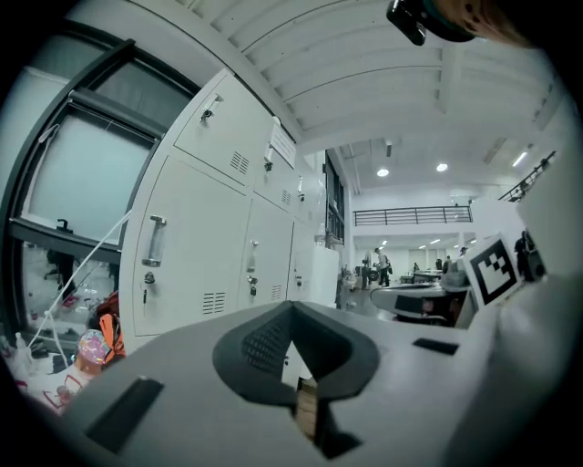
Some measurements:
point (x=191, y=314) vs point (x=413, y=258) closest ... point (x=191, y=314)
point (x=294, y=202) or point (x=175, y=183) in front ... point (x=175, y=183)
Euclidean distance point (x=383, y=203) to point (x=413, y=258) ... 2945 millimeters
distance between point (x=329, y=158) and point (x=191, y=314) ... 5437 millimeters
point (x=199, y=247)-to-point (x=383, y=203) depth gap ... 5461 millimeters
